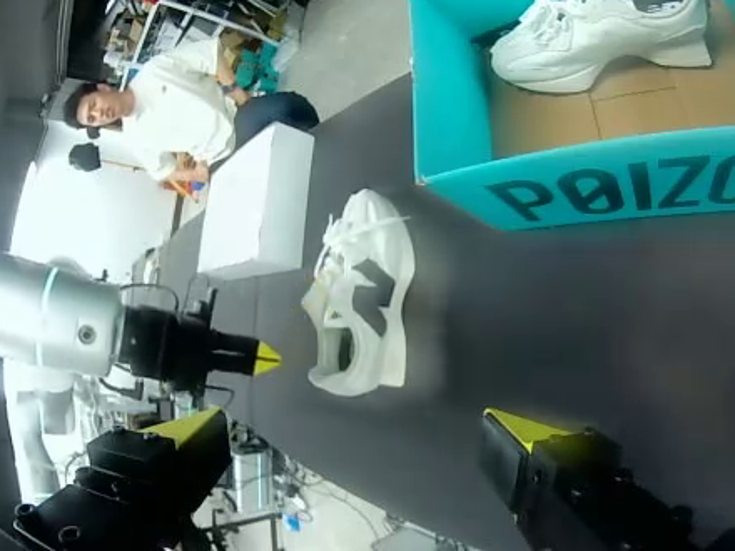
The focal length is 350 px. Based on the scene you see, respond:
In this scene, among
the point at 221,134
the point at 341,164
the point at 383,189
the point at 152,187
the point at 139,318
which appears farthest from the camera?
the point at 152,187

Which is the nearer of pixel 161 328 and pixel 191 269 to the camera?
pixel 161 328

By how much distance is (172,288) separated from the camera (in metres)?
1.498

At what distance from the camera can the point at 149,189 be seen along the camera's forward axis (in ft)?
13.371

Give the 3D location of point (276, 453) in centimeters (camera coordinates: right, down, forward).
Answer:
(-56.8, 111.2, 196.1)

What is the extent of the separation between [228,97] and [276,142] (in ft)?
3.180

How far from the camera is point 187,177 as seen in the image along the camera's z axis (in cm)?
156.2

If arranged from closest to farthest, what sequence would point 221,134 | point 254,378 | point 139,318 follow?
1. point 139,318
2. point 254,378
3. point 221,134

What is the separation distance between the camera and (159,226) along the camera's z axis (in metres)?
4.187

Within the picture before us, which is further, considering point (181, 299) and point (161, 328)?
point (181, 299)

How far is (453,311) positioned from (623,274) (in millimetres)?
211

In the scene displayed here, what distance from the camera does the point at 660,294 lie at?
0.249 m

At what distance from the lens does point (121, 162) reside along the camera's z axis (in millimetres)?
3757

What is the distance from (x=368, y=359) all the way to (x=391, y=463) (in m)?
0.172

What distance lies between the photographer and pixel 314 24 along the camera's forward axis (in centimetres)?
253.8

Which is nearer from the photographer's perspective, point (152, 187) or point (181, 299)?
point (181, 299)

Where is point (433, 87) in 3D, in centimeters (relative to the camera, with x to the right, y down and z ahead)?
(6.7, -19.1, 31.8)

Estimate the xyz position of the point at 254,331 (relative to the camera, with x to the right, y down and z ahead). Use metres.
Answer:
(-0.266, 0.131, 0.798)

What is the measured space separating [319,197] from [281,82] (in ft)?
8.814

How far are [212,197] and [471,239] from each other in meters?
0.740

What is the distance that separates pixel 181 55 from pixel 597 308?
1629 millimetres

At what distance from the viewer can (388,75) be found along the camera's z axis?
1.745m

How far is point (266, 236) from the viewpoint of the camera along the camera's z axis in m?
0.628
